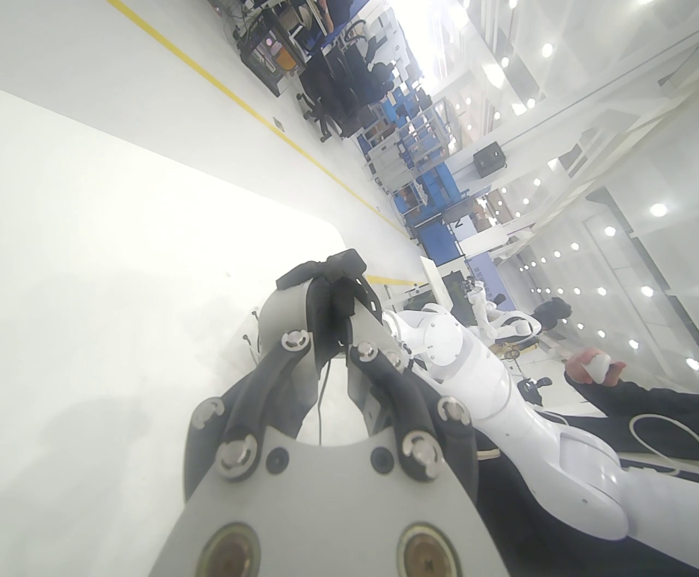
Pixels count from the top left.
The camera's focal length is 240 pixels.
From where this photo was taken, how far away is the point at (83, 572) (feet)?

About 0.5 feet.

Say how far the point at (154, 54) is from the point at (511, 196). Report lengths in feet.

It's about 22.4 feet.

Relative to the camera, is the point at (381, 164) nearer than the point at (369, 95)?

Nope

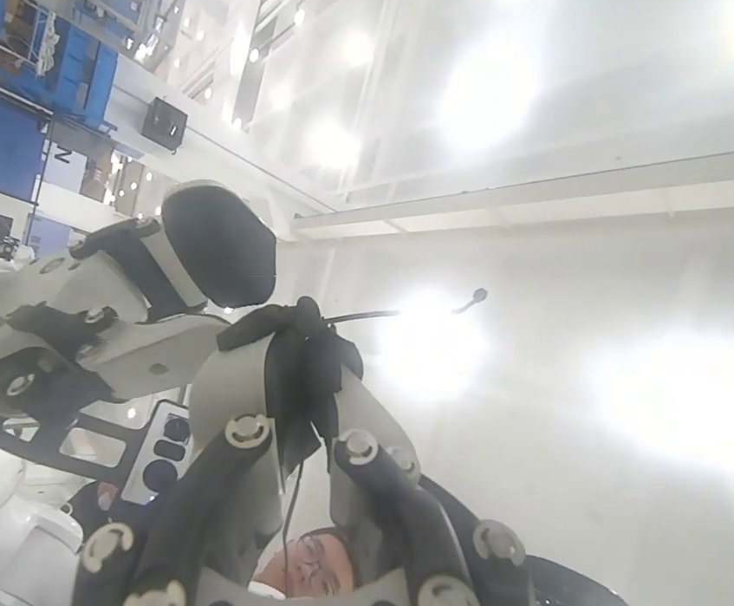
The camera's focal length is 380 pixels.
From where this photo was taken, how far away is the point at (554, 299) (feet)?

About 13.4 feet.

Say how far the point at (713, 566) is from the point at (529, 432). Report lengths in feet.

It's about 4.8 feet.

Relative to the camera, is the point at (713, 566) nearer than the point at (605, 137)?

Yep

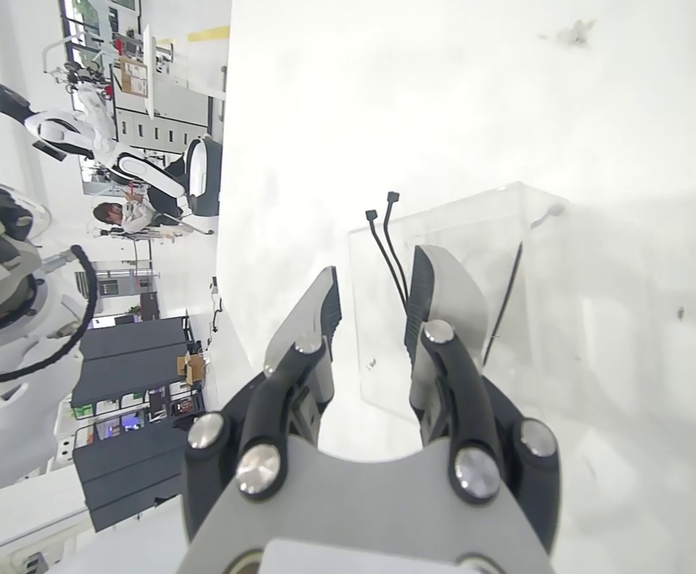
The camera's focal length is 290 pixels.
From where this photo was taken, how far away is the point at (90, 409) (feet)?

About 13.6 feet.

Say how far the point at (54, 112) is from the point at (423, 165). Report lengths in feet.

It's about 9.9 feet.

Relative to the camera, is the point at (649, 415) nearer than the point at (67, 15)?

Yep

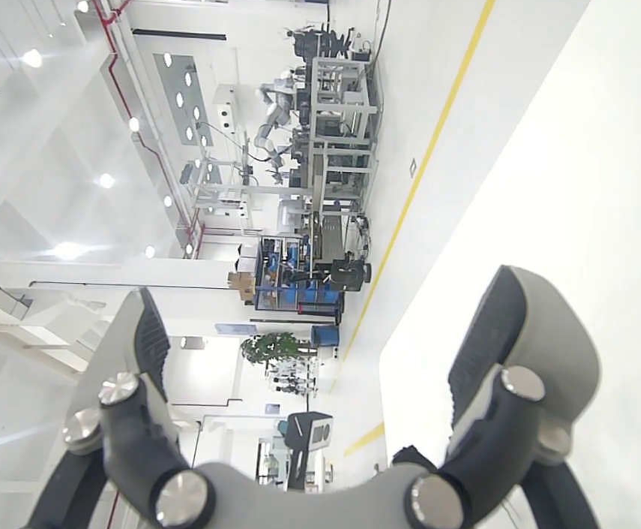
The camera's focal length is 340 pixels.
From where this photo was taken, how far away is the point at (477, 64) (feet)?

About 6.1 feet.

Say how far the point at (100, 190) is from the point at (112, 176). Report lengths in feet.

It's about 1.3 feet.

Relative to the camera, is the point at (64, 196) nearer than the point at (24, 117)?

Nope

